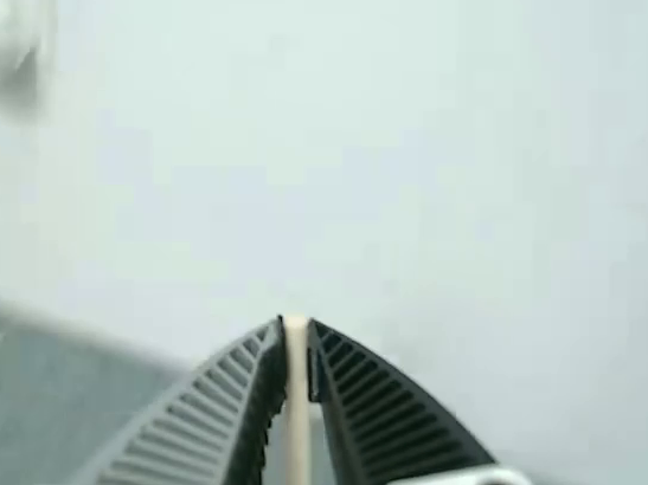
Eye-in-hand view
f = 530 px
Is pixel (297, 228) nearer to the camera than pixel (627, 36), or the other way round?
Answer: pixel (627, 36)
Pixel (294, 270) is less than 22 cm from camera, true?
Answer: no
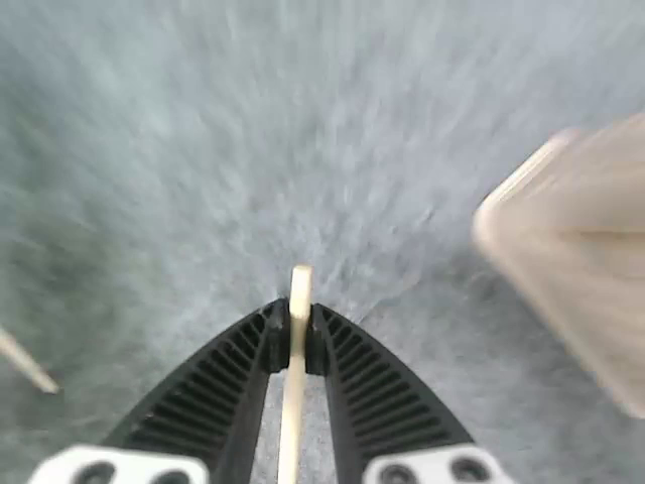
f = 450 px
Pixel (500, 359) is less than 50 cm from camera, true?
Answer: yes
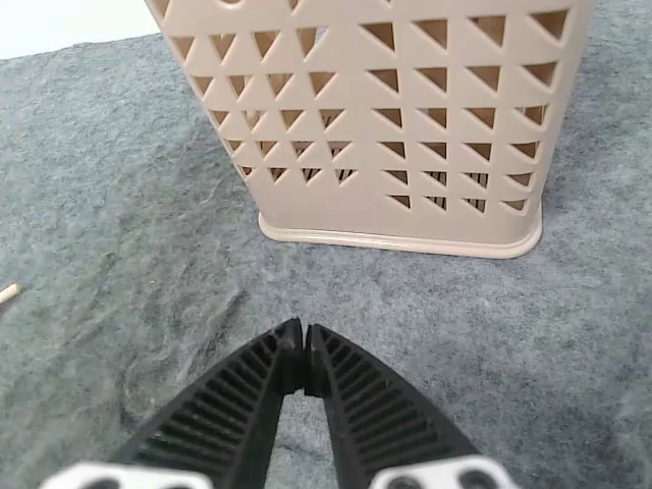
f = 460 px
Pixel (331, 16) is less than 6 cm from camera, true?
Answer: no
